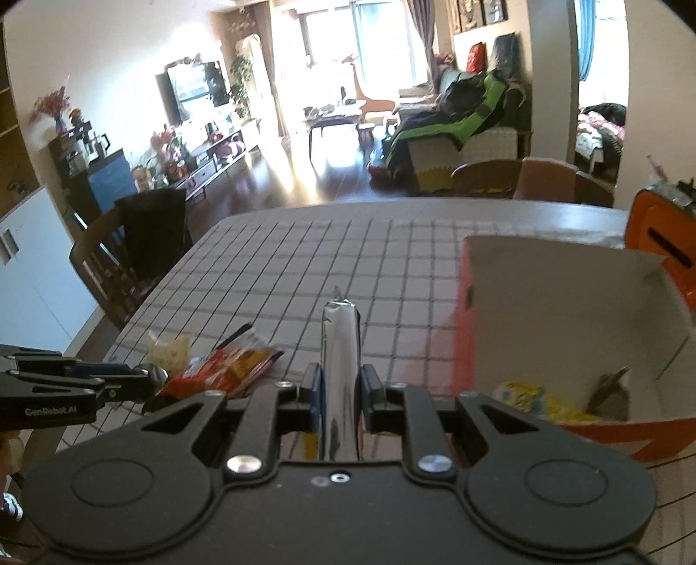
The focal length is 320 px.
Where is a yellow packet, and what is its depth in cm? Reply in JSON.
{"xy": [529, 398], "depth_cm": 25.1}
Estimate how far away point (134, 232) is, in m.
1.03
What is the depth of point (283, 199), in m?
2.70
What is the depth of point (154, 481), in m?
0.04
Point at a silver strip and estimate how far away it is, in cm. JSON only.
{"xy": [340, 361], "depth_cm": 12.0}
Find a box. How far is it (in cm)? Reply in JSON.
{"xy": [566, 304], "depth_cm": 31.2}
